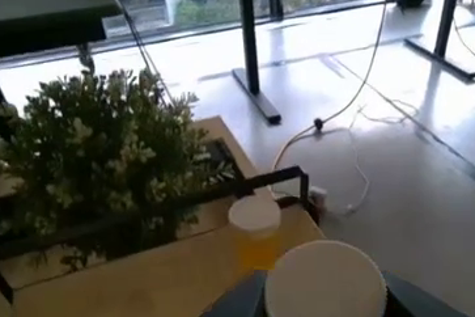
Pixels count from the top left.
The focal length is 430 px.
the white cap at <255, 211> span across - 2.7 centimetres
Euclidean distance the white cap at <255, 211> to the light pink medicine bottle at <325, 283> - 13.0 centimetres
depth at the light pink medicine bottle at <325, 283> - 9.1 centimetres
